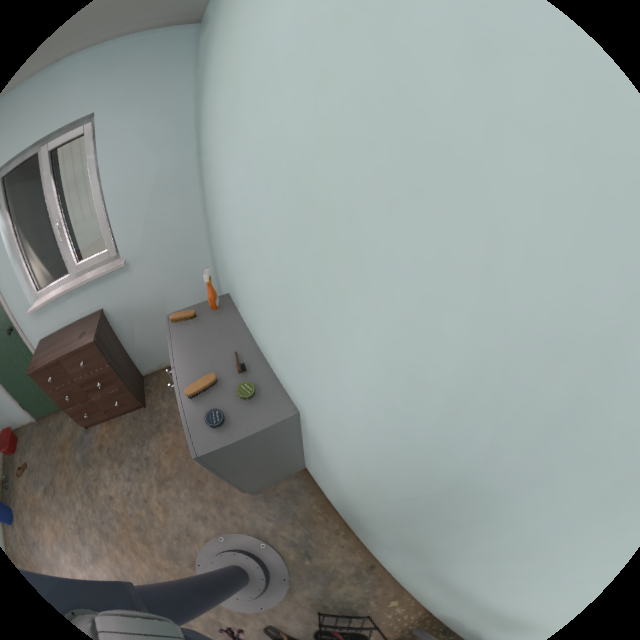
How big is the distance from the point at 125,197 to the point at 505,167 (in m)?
1.752

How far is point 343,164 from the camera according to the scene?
0.224 m

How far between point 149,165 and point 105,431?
2.056m

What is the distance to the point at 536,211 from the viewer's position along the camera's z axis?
0.092m

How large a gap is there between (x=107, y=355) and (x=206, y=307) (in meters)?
0.873

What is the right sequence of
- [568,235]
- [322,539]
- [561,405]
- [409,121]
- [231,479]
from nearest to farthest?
[568,235]
[561,405]
[409,121]
[231,479]
[322,539]

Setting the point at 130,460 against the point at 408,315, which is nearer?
the point at 408,315

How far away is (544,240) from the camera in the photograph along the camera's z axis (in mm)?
94

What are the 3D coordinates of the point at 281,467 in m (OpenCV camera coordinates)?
(-0.202, 0.775, 1.064)

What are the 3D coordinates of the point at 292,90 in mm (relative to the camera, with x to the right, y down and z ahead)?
(-41, -339, 230)

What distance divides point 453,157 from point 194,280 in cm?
183.7

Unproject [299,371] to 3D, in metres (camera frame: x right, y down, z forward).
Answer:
(-0.055, 0.139, 0.624)

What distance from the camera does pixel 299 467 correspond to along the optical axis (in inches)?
48.21

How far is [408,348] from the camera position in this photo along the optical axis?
0.244 meters

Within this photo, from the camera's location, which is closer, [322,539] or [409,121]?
[409,121]

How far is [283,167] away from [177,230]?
1404mm

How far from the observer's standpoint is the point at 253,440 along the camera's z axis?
2.428 feet

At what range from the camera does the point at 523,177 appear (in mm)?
89

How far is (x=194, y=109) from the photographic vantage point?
0.904m

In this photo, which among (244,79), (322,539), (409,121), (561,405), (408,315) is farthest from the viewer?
(322,539)

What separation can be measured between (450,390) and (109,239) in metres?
1.912

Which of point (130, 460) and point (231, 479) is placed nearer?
point (231, 479)

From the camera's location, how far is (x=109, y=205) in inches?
37.14
